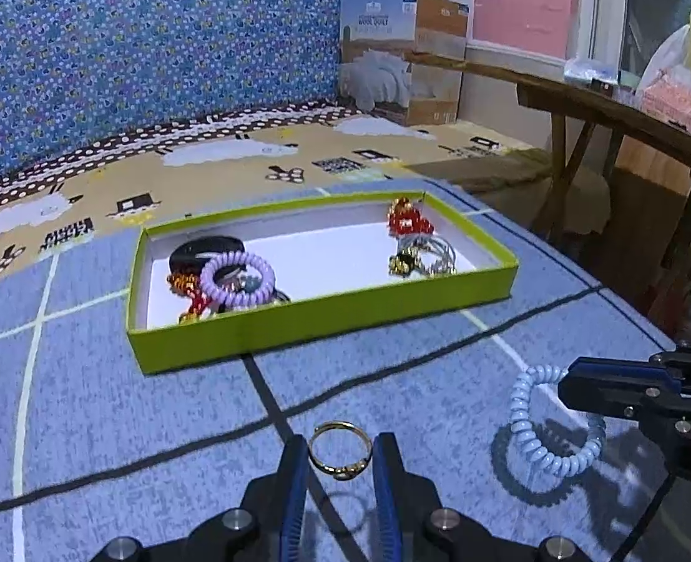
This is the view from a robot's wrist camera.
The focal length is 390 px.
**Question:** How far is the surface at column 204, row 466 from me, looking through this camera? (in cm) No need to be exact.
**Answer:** 16 cm

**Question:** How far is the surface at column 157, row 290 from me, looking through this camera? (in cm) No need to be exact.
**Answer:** 28 cm

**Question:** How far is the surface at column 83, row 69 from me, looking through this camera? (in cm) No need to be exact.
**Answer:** 90 cm

